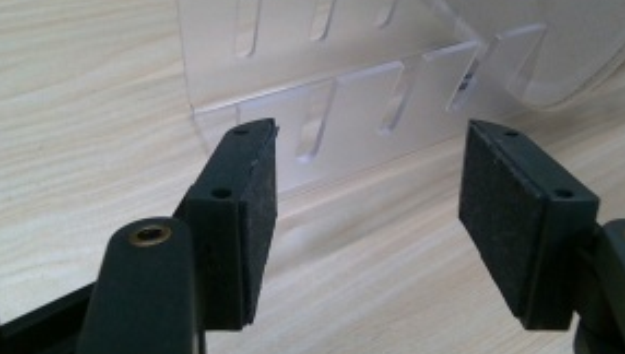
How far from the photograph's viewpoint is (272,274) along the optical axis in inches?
7.47

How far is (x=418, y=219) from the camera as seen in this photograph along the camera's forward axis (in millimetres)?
213

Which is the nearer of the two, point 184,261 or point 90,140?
point 184,261

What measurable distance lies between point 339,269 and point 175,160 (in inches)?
3.47

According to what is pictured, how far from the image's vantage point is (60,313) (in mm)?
70

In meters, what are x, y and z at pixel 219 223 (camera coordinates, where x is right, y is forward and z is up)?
(-0.015, 0.080, -0.008)

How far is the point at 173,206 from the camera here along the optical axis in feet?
0.66

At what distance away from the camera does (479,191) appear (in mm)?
102

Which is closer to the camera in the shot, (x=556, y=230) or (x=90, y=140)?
(x=556, y=230)

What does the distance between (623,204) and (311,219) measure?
162mm

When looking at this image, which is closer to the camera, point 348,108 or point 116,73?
point 348,108

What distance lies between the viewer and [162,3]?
28.1cm

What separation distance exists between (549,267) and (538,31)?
0.15 m

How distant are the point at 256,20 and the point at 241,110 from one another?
7.4 cm

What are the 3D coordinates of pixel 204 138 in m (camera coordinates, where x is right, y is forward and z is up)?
(-0.050, 0.224, 0.018)

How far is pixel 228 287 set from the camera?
0.08m

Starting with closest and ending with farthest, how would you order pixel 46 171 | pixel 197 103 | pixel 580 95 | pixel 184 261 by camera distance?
pixel 184 261
pixel 580 95
pixel 46 171
pixel 197 103

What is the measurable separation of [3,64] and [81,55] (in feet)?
0.12

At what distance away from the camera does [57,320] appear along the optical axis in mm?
69

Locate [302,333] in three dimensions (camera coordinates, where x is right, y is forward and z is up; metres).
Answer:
(-0.003, 0.178, -0.058)

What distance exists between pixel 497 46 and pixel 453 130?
0.05 meters

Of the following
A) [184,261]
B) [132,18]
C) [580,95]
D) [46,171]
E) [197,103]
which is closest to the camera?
[184,261]

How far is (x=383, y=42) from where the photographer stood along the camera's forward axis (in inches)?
10.09
